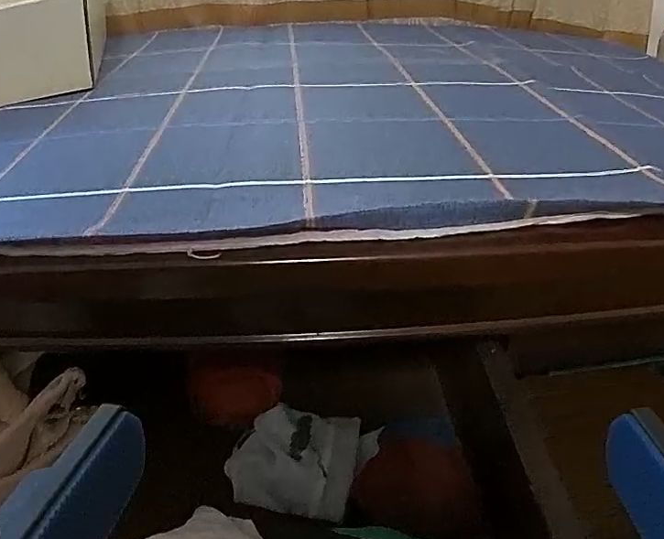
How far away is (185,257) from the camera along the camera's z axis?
0.21 metres

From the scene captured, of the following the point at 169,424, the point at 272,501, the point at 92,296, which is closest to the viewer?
the point at 92,296

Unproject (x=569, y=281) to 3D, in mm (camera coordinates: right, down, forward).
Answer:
(106, 6, 237)

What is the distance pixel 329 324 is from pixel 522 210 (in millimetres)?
96

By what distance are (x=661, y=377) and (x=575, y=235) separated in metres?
0.17

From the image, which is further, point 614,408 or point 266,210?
point 614,408

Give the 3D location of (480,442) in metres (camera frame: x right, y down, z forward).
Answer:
(0.071, 0.085, 0.259)

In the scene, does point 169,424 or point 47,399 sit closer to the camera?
point 47,399

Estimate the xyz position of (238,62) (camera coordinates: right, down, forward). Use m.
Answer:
(-0.089, -0.190, 0.493)

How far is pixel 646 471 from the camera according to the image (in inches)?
3.39

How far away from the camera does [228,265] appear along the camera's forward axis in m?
0.21

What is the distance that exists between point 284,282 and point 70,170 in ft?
0.51

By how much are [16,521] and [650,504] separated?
0.344 feet

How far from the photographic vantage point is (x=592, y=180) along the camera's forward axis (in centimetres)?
26.2

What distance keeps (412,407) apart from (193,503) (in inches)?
5.41

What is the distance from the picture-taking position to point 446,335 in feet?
0.82

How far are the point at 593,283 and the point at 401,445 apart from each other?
0.12m

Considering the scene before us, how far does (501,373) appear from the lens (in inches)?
10.27

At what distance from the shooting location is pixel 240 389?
315 mm

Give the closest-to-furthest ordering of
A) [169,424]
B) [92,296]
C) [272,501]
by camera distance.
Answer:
[92,296] < [272,501] < [169,424]

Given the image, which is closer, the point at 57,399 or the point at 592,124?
the point at 57,399

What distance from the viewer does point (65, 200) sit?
25.0 centimetres

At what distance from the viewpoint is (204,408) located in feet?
1.04
